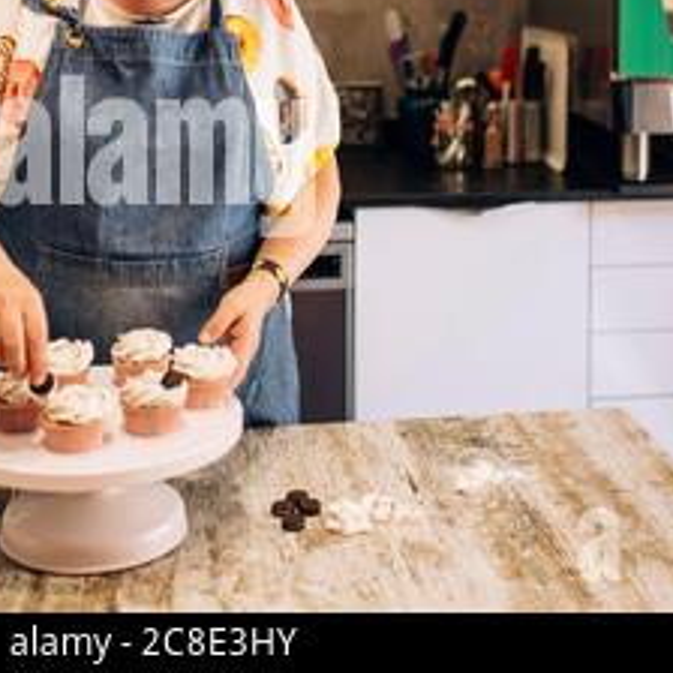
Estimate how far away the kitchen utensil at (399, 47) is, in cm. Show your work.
Opposite edges: (392, 7), (406, 88)
Real span: about 16.9 cm
Span in pixels = sqrt((406 - 392)^2 + (88 - 7)^2) = 82 px
Focal length: about 1530 px
Depth = focal length * real span / span in pixels = 1530 * 16.9 / 82 = 315.3 cm
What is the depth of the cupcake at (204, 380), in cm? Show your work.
Opposite edges: (170, 367), (237, 367)
Real span: about 6.0 cm
Span in pixels = 237 - 170 = 67 px
Depth = focal length * real span / span in pixels = 1530 * 6.0 / 67 = 137.0 cm
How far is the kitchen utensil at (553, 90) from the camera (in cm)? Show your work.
Opposite edges: (546, 28), (546, 166)
Real span: about 26.6 cm
Span in pixels = 166 - 28 = 138 px
Depth = focal length * real span / span in pixels = 1530 * 26.6 / 138 = 294.9 cm
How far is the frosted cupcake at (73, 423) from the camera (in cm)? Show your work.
Opposite edges: (41, 416), (114, 416)
Real span: about 6.0 cm
Span in pixels = 114 - 41 = 73 px
Depth = focal length * real span / span in pixels = 1530 * 6.0 / 73 = 125.8 cm
